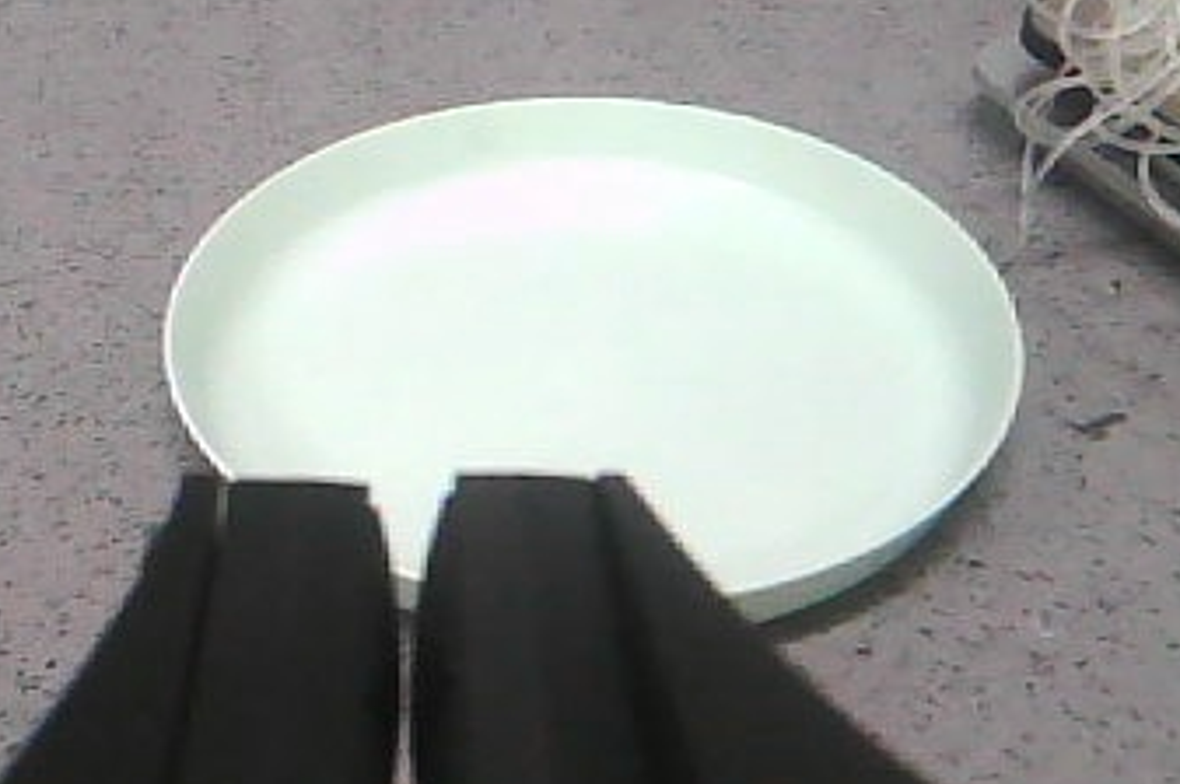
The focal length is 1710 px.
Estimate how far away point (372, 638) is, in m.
0.096
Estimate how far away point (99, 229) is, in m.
0.448
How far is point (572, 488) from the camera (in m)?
0.116
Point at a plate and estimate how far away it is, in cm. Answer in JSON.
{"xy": [684, 299], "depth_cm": 40.3}
